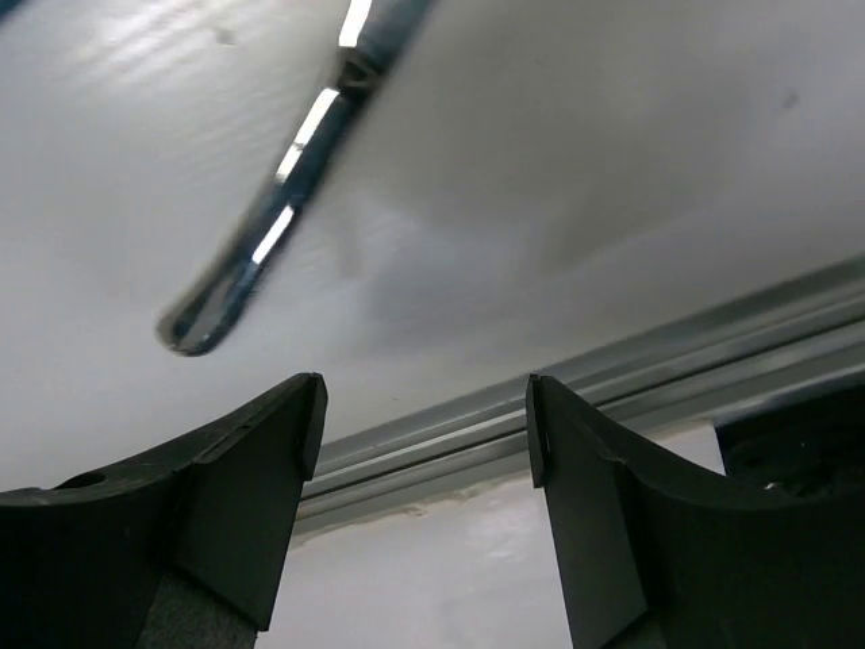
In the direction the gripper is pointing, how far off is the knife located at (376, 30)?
around 0.053 meters
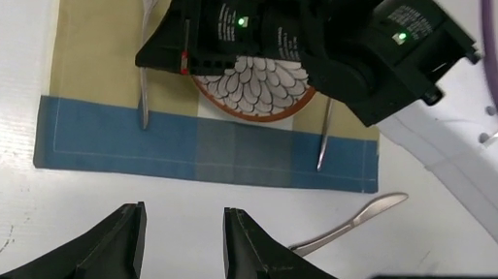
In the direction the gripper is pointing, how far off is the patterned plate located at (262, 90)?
around 0.322 meters
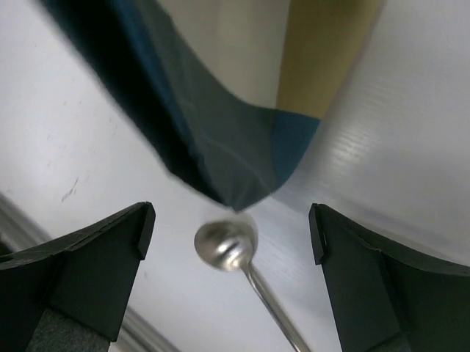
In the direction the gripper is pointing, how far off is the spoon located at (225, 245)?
around 0.029 meters
